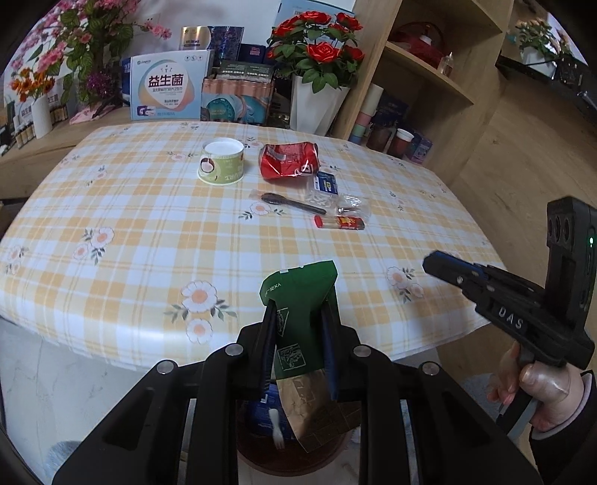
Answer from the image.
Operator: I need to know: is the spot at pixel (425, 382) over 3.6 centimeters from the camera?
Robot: Yep.
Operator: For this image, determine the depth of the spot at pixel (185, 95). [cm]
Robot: Around 53.0 centimeters.
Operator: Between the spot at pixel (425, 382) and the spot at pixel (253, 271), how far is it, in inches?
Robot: Around 8.9 inches.
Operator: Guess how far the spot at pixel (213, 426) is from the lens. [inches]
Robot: Around 1.6 inches.
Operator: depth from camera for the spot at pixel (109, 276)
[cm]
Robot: Around 20.1 centimeters.
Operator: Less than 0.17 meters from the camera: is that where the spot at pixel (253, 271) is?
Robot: Nope.
